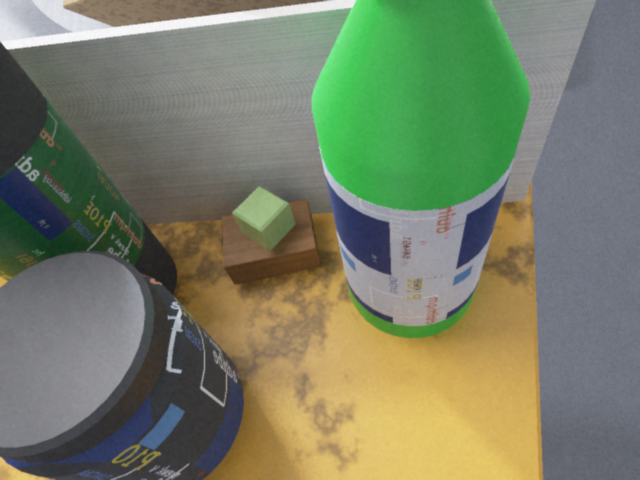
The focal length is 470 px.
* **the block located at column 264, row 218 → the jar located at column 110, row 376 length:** 10.8 cm
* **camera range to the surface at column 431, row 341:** 21.8 cm
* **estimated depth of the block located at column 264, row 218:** 22.1 cm
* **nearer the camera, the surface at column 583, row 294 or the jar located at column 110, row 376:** the jar located at column 110, row 376
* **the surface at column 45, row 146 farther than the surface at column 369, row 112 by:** 4.1 cm
